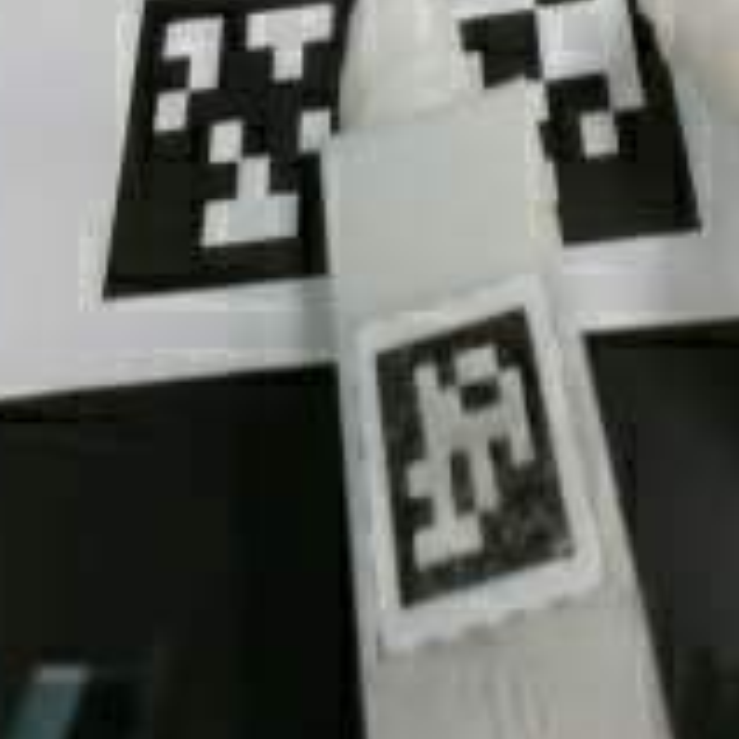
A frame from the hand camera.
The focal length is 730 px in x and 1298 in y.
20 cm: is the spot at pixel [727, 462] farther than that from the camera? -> Nope.
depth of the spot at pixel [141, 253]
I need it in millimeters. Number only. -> 141
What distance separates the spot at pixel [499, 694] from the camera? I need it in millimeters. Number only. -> 76
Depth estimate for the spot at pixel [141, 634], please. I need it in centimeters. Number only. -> 11.6
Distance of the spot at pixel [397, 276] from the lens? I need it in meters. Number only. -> 0.095
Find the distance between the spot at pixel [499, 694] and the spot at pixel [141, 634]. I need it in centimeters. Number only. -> 6.3
